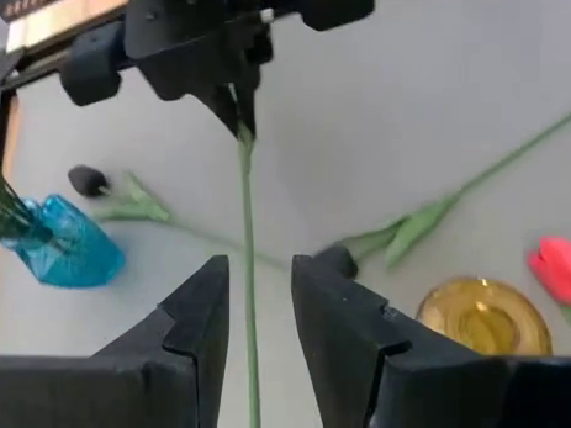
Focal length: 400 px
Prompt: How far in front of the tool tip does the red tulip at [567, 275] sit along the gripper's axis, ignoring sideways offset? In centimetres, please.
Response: 14.9

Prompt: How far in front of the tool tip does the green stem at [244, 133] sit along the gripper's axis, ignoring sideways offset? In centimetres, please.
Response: 18.6

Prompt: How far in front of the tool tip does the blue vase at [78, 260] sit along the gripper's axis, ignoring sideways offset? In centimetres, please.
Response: 23.2

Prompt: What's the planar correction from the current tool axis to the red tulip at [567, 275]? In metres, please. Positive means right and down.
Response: (+0.227, +0.082)

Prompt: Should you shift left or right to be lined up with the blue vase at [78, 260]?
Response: left

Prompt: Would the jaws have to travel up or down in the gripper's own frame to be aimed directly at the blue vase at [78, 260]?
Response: down

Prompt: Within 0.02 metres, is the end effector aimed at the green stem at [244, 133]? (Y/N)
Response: Y

